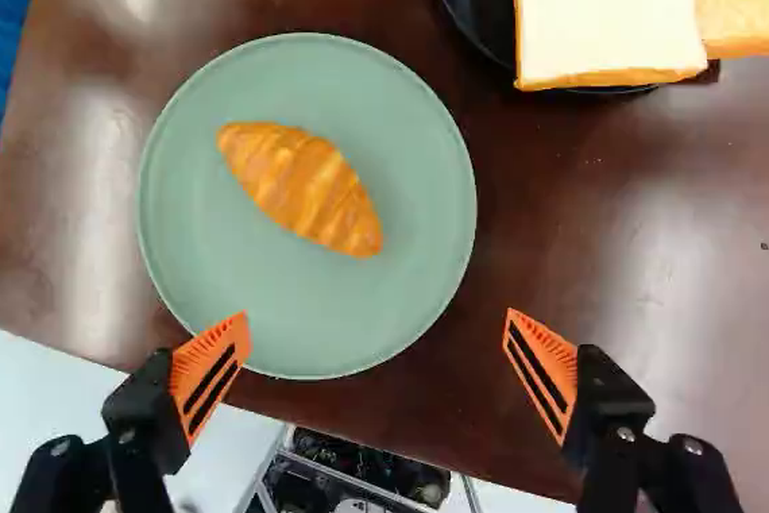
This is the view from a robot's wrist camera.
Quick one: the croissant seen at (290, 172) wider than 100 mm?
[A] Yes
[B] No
[B]
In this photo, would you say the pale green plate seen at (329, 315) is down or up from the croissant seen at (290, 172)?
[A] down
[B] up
[A]
